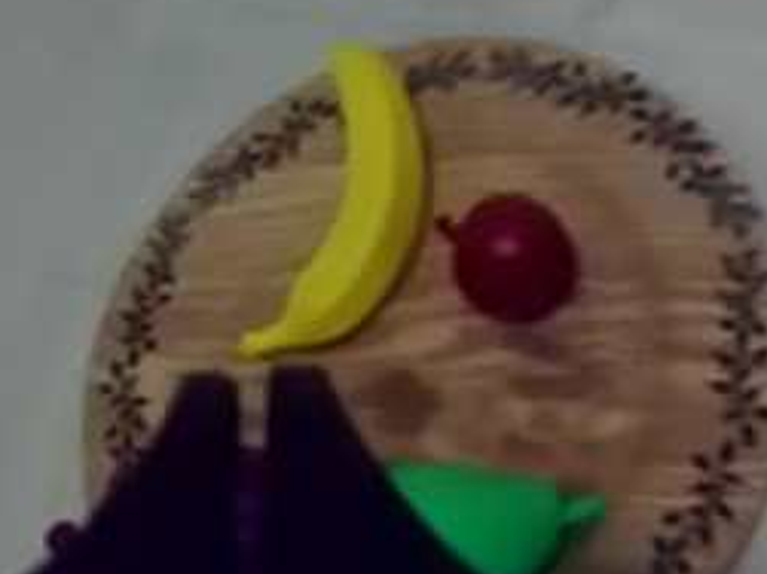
estimated width of the red fruit = 4.7 centimeters
distance camera to the red fruit = 44.3 centimeters
the banana observed depth = 48.2 centimeters
